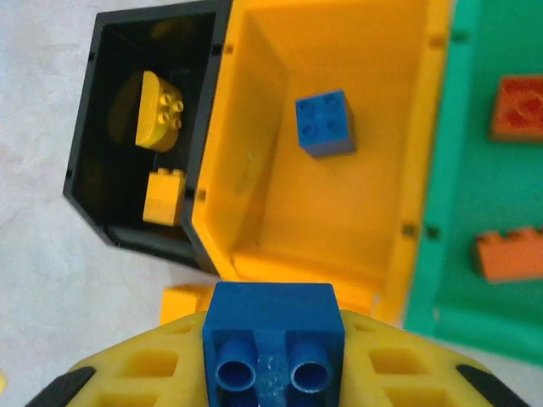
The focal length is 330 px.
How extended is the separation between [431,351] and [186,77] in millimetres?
301

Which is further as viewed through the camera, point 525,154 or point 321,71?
point 321,71

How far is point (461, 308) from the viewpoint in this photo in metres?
0.169

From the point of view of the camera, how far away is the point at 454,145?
0.474ft

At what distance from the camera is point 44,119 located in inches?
15.37

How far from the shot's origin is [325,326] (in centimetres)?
7.0

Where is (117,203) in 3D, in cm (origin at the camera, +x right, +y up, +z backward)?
(-12.8, 0.1, -28.3)

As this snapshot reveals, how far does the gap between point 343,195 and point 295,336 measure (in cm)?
18.0

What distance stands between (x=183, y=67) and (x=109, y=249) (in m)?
0.190

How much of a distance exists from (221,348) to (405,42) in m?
0.199

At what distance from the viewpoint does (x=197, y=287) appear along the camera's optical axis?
10.85 inches

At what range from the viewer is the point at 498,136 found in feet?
0.629

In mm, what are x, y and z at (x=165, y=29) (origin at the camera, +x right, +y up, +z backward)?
(-74, 126, -238)

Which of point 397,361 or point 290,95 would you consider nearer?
point 397,361

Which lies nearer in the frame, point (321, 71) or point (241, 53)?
point (241, 53)

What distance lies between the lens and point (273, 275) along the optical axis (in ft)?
0.698

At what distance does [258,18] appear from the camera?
7.93 inches

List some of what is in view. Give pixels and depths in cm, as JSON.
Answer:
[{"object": "blue lego", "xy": [273, 326], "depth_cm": 7.0}, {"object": "black bin", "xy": [93, 128], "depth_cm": 25.2}, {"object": "green bin", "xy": [450, 280], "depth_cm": 20.6}, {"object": "yellow-orange bin", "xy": [339, 212], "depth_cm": 23.9}]
